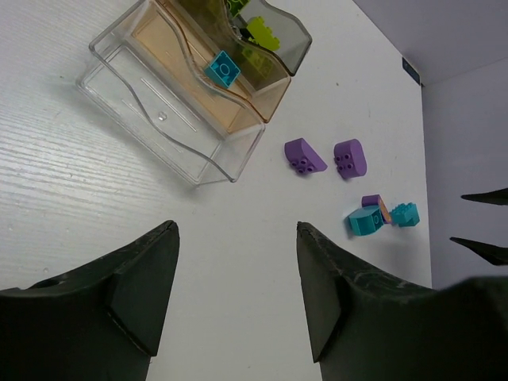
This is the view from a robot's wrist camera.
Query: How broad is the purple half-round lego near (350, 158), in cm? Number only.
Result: 4.7
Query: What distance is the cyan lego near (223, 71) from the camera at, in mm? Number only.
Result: 366
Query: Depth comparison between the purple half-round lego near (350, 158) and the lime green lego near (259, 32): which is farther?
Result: purple half-round lego
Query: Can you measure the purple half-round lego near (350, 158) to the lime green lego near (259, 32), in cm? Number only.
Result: 23.8
